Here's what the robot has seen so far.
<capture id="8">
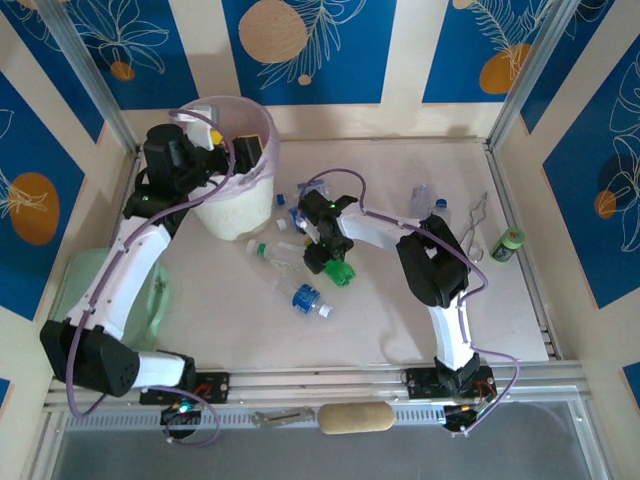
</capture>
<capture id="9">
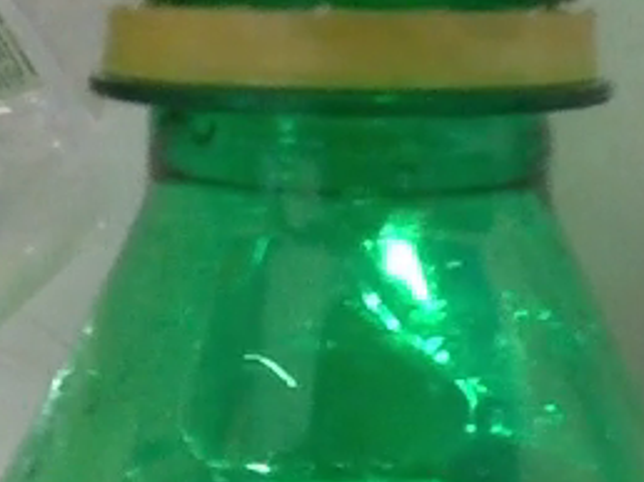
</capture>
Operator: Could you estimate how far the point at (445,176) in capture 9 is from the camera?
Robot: It's 6.6 centimetres away.
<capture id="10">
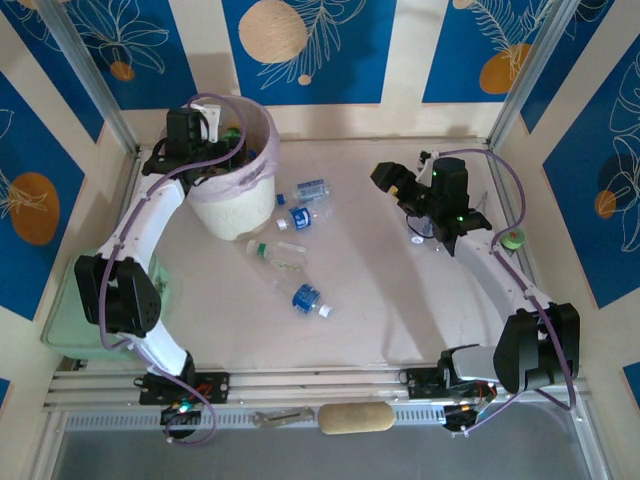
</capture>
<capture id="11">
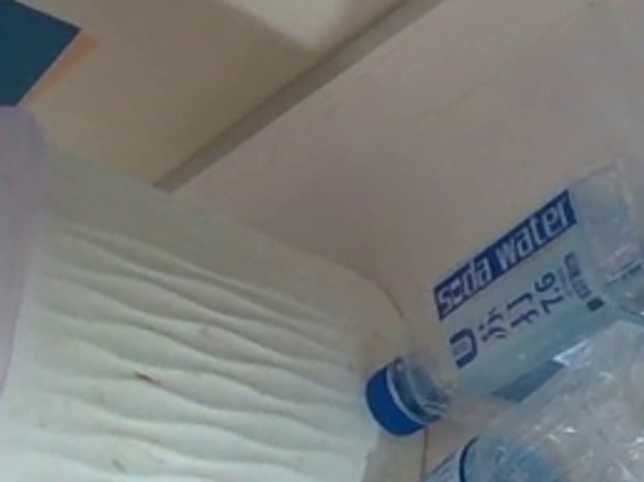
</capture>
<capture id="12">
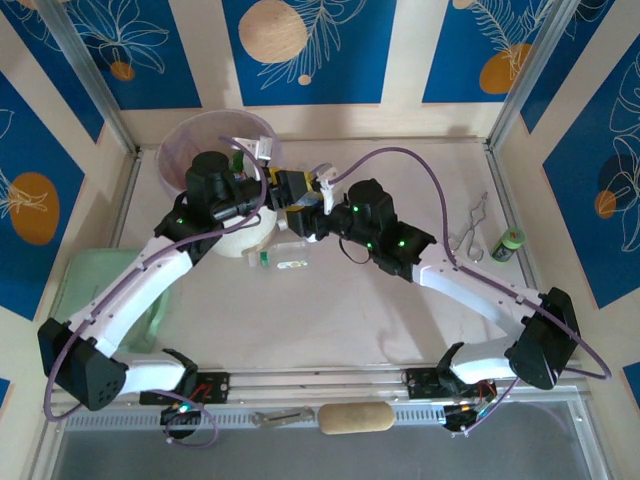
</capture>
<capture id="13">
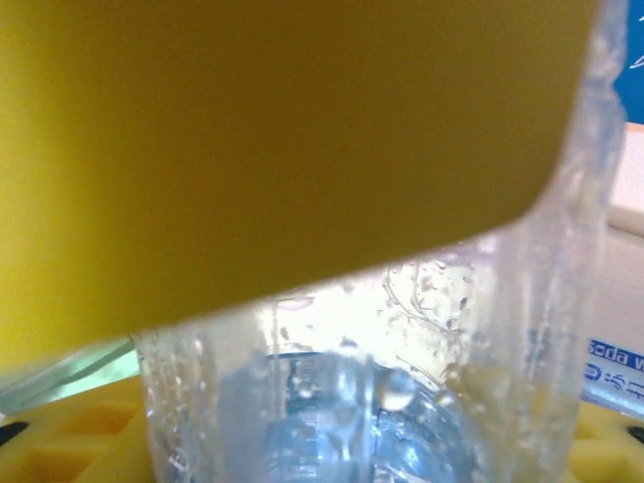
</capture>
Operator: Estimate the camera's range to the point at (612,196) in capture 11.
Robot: Roughly 33.6 centimetres from the viewpoint.
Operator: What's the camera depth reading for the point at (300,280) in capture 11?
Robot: Roughly 43.6 centimetres from the viewpoint.
